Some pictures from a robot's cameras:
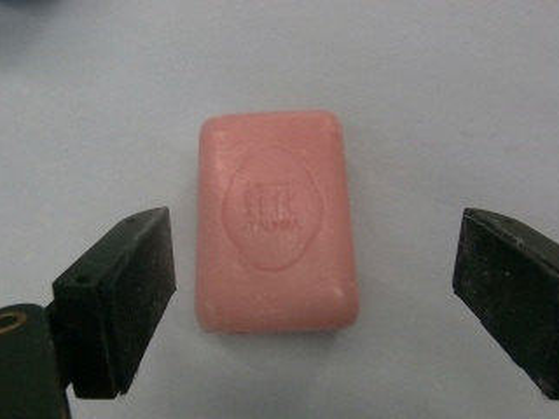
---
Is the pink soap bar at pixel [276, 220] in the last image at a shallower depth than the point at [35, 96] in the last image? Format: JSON {"value": true}
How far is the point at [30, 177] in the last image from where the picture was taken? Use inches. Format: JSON {"value_in": 6.4}
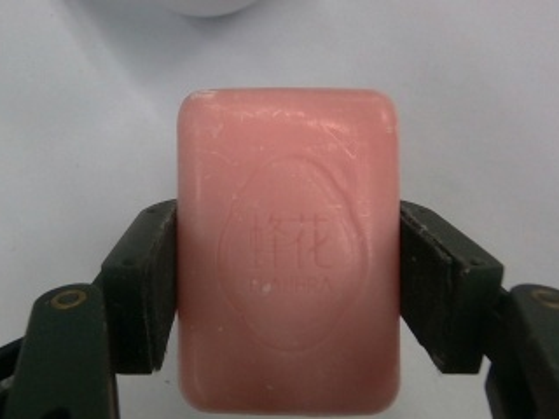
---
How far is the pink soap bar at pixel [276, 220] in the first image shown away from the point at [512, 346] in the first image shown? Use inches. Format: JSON {"value_in": 2.8}
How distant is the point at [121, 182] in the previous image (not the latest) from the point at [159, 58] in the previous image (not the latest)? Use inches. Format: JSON {"value_in": 2.5}
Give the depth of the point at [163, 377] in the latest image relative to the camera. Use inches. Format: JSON {"value_in": 5.5}
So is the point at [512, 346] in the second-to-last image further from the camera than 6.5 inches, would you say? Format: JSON {"value": false}
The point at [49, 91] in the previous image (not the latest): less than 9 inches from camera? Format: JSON {"value": true}
